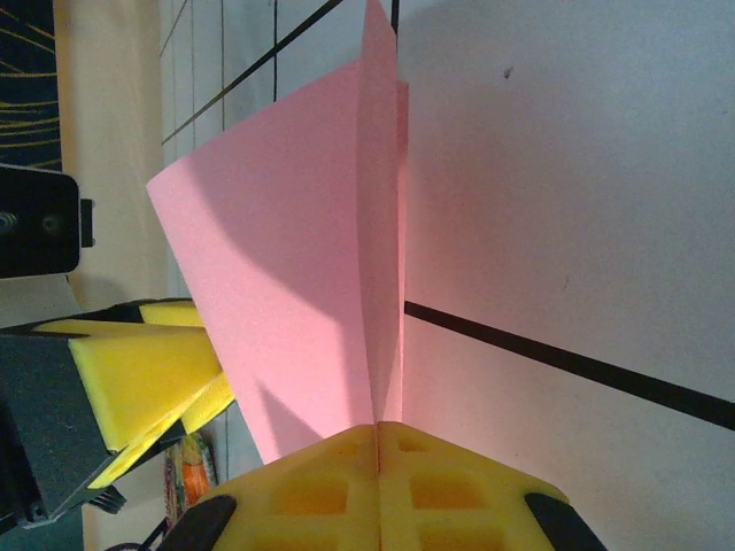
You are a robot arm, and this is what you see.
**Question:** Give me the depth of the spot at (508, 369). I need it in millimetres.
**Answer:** 99 millimetres

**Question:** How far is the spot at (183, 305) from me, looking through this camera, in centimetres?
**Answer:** 19 centimetres

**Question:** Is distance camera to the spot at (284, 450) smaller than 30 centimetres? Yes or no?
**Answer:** yes

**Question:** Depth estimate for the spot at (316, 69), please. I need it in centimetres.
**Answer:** 17 centimetres

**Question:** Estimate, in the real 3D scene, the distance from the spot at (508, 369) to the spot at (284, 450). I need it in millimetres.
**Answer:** 72 millimetres

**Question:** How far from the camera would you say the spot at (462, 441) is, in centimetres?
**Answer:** 11 centimetres

